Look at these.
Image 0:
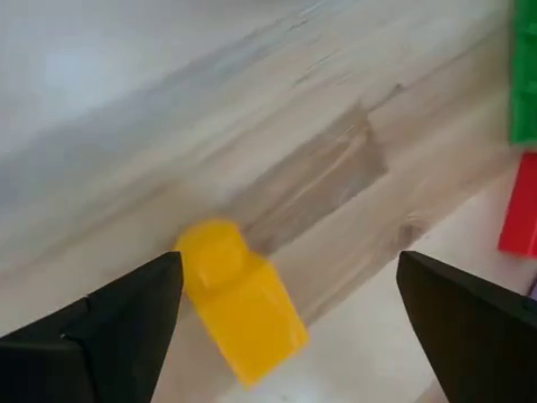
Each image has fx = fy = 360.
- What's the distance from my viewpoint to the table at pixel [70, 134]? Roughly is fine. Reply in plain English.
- The distance from the camera to the table at pixel [70, 134] comes out to 13 cm.
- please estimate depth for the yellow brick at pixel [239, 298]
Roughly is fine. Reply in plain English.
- From the viewpoint of this photo, the yellow brick at pixel [239, 298] is 13 cm away.
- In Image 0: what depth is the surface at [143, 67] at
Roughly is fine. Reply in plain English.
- The surface at [143, 67] has a depth from the camera of 13 cm.
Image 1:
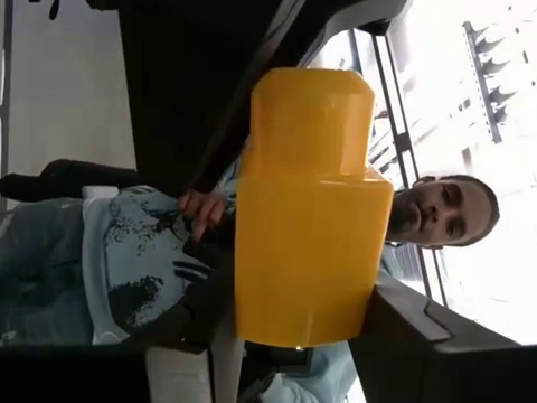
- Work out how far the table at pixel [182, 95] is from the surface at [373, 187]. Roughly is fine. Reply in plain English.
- Taking depth into account, the table at pixel [182, 95] and the surface at [373, 187] are 4 cm apart.
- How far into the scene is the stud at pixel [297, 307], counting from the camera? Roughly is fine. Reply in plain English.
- In this image, the depth of the stud at pixel [297, 307] is roughly 8 cm.
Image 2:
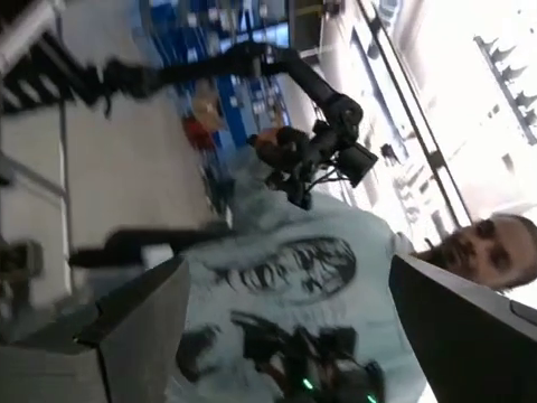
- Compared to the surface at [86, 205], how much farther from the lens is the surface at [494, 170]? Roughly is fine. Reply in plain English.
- Subtracting the depth of the surface at [86, 205] from that of the surface at [494, 170] gives 46 cm.
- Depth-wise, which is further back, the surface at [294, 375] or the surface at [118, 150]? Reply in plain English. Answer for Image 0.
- From the camera's viewpoint, the farther of the surface at [294, 375] and the surface at [118, 150] is the surface at [294, 375].
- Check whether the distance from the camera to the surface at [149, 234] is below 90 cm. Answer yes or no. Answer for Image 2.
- no
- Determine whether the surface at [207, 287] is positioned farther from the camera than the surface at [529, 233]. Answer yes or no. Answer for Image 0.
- no
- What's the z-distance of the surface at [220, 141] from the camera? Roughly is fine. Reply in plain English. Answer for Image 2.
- Looking through the camera, the surface at [220, 141] is about 581 cm away.
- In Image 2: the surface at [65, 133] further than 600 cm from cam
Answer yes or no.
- no
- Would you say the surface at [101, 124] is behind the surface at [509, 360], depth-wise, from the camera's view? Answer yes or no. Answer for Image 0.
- yes
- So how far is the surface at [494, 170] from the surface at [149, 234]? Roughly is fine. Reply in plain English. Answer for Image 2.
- The Euclidean distance from the surface at [494, 170] to the surface at [149, 234] measures 258 cm.
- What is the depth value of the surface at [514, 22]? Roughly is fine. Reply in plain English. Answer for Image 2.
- The surface at [514, 22] lies at roughly 243 cm from the camera.
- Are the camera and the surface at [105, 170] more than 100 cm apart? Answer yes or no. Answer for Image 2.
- yes
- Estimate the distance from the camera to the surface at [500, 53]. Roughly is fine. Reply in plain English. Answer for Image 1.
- The depth at the surface at [500, 53] is 232 cm.
